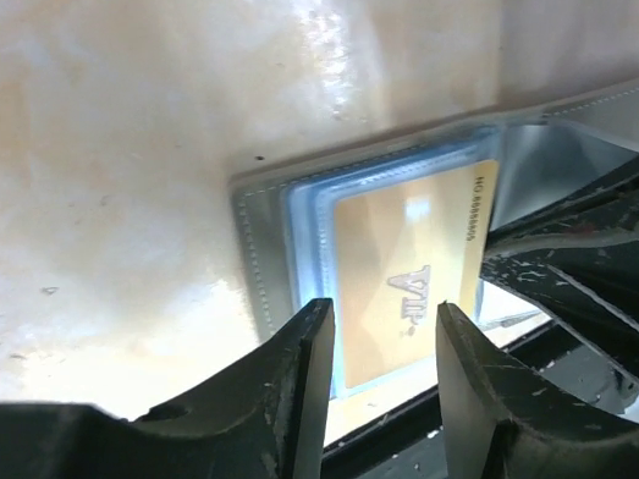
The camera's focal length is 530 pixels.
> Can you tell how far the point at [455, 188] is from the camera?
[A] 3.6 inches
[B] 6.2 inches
[B]
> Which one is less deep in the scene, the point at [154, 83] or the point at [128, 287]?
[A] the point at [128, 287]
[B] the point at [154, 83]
[B]
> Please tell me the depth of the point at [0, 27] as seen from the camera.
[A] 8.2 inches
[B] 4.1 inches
[B]
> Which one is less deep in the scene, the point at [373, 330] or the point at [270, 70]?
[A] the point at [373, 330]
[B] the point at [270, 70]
[B]
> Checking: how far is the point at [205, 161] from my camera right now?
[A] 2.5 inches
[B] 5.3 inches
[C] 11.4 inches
[B]
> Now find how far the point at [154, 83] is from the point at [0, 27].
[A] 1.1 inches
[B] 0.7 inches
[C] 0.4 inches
[A]
